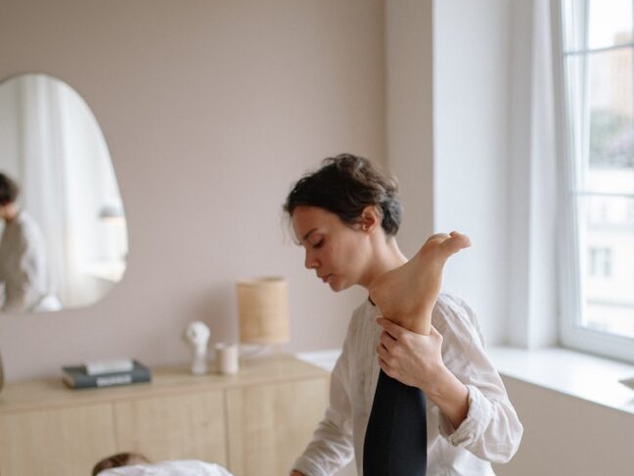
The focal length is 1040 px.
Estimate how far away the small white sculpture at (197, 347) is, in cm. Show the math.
Edges: (197, 321), (197, 375)
Physical span ~ 17.3 cm
Span in the image = 375 - 321 = 54 px
Depth = focal length * physical span / span in the image = 1040 * 17.3 / 54 = 333.2 cm
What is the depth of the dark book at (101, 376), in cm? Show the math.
Edges: (62, 380), (151, 371)
Physical span ~ 27.2 cm
Span in the image = sqrt((151 - 62)**2 + (380 - 371)**2) = 89 px
Depth = focal length * physical span / span in the image = 1040 * 27.2 / 89 = 317.8 cm
